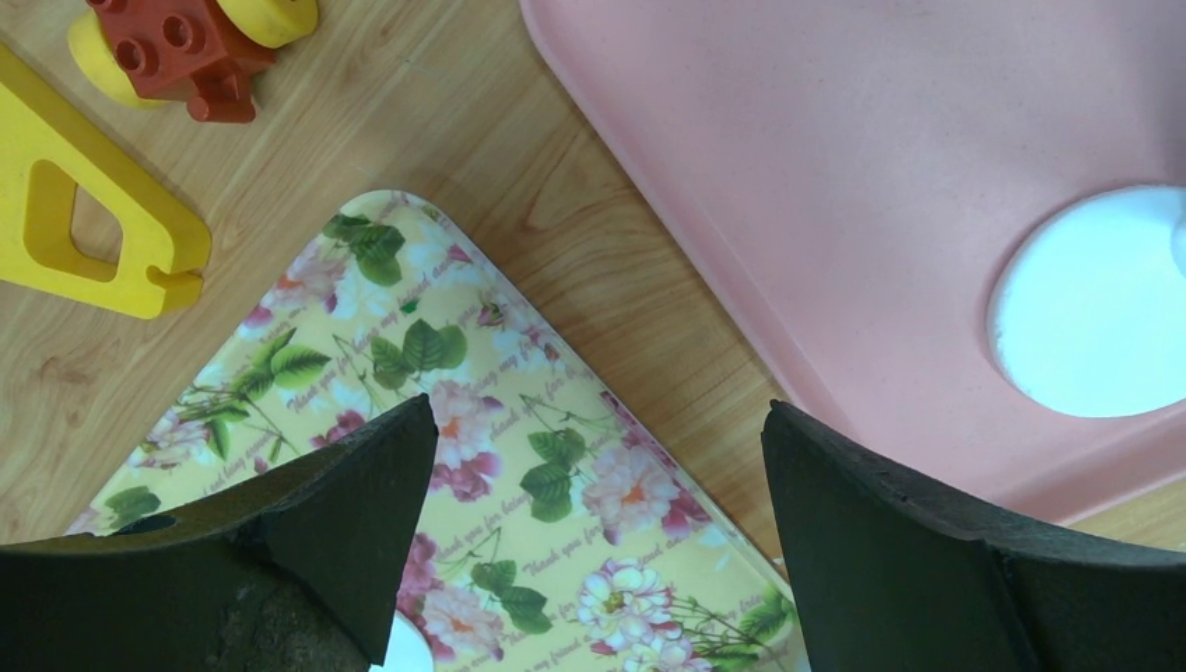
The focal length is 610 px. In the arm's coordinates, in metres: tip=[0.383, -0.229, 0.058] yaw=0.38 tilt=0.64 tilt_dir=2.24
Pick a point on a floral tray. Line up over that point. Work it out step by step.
Floral tray: pixel (582, 567)
Going straight down, the gripper lands at: (627, 359)
Gap right in the picture ≈ -0.014 m
Gap up in the picture ≈ -0.078 m
Picture right, in the arm's axes = (cos(yaw), sin(yaw)) = (cos(0.38), sin(0.38)) = (0.929, 0.371)
Picture up, in the arm's axes = (-sin(yaw), cos(yaw)) = (-0.371, 0.929)
Move = gap right · picture right + gap up · picture up = -0.014 · (0.929, 0.371) + (-0.078) · (-0.371, 0.929) = (0.016, -0.078) m
Goal = tip + move = (0.383, -0.229) + (0.016, -0.078) = (0.399, -0.307) m
Length of the move = √(0.016² + (-0.078)²) = 0.080 m
Lined up already (within 0.02 m)? 0.080 ≥ 0.02, so no
